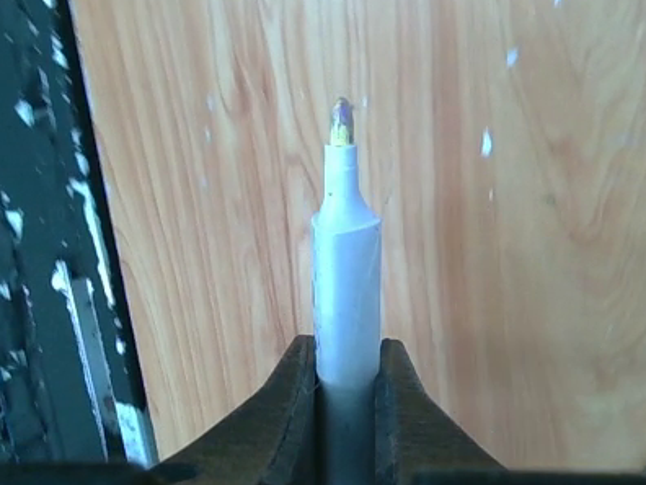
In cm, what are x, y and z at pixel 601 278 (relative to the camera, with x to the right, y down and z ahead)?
(8.7, 1.1, 19.1)

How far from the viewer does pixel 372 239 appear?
11.6cm

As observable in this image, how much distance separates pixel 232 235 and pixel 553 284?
0.110m

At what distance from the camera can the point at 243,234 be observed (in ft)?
0.740

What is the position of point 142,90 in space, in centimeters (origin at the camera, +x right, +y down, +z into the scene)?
(-6.1, -5.2, 22.7)

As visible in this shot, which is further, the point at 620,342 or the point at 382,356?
the point at 620,342

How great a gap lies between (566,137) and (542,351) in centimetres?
6.9

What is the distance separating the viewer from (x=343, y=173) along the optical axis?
0.113 metres

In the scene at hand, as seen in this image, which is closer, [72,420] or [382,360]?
[382,360]

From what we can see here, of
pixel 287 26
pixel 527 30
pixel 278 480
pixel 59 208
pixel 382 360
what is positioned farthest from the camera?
pixel 59 208

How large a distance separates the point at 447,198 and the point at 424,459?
132mm

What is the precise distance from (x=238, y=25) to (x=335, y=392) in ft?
0.451

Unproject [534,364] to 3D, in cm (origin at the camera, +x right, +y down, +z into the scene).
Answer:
(7.0, 4.0, 20.3)

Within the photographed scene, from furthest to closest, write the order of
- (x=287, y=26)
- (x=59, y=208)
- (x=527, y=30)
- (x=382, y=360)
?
(x=59, y=208) > (x=287, y=26) > (x=527, y=30) > (x=382, y=360)

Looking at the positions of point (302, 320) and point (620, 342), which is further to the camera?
point (302, 320)

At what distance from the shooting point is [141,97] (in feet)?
0.745

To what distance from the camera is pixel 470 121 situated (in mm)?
194

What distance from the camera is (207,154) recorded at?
0.734ft

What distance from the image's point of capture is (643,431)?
0.195 m

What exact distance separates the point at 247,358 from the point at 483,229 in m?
0.099

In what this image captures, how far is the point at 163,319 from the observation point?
24.3cm

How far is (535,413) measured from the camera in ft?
0.675
